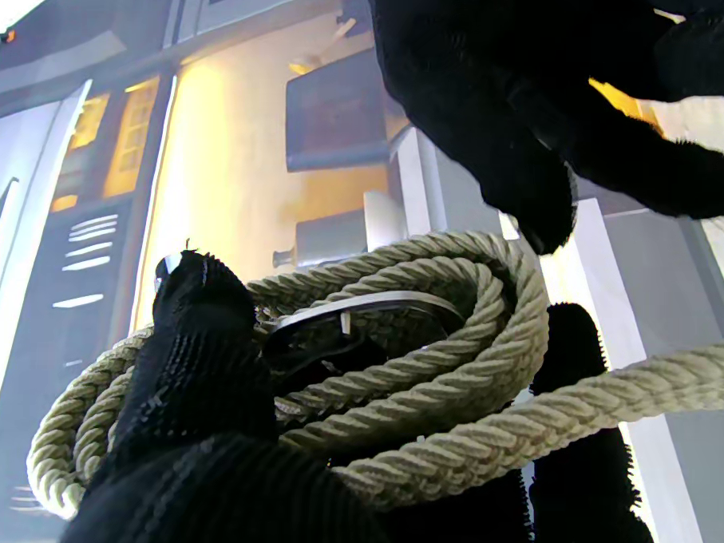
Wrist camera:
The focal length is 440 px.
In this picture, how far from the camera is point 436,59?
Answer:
4.7 inches
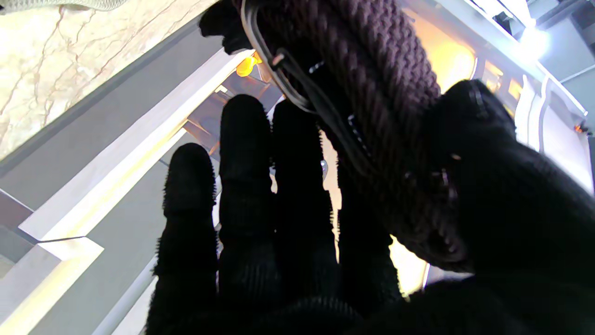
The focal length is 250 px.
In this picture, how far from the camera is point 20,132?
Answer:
13.1 inches
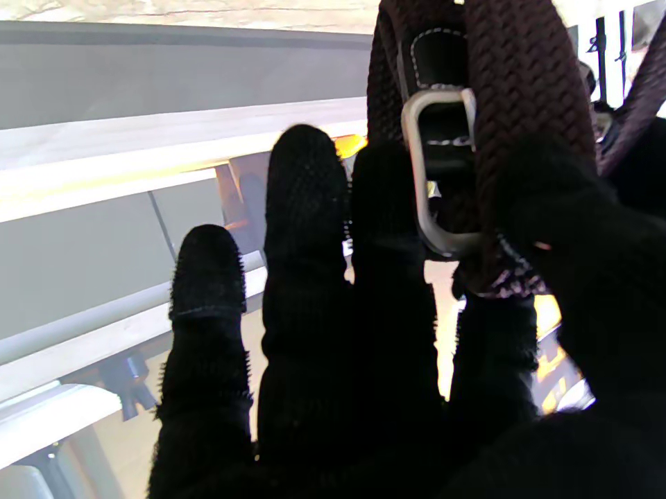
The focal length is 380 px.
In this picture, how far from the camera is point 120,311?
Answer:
14.1 inches
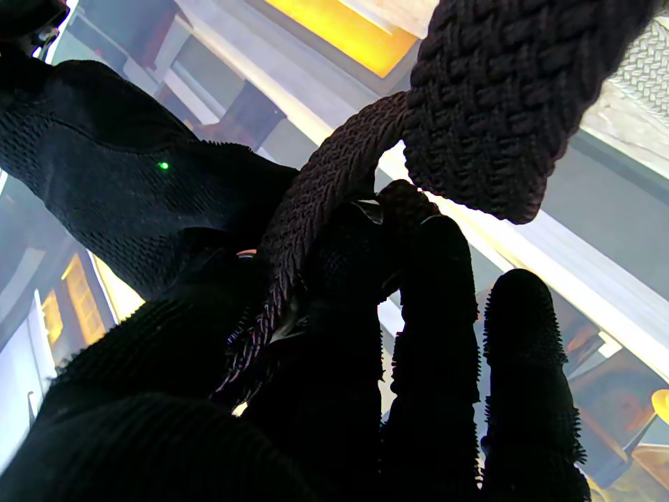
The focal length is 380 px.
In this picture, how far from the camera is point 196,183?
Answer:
4.4 inches
